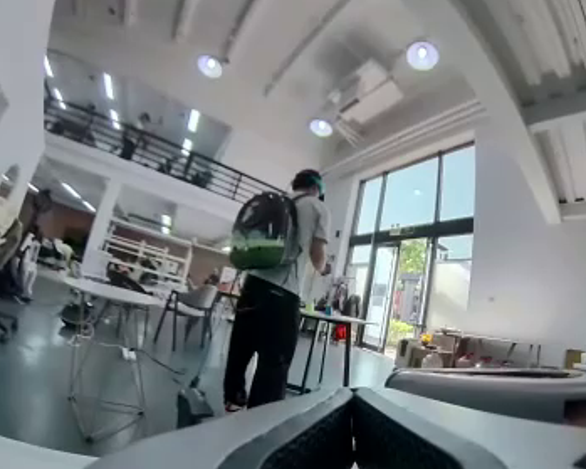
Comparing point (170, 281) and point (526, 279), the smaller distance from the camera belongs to point (526, 279).
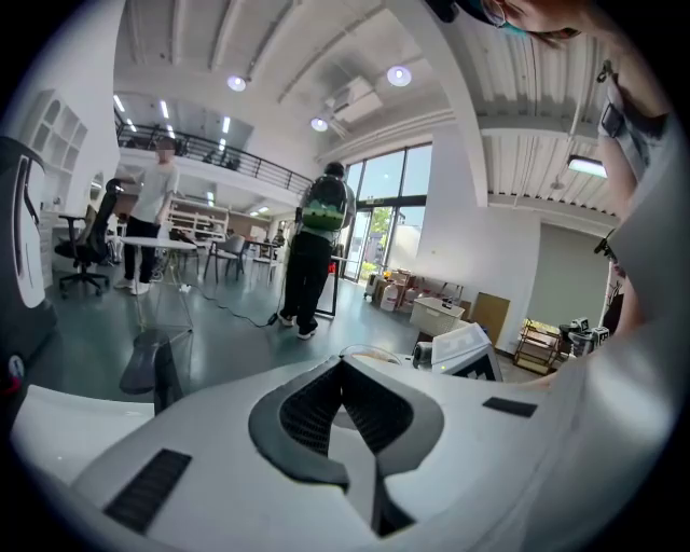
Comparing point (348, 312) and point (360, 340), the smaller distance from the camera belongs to point (360, 340).
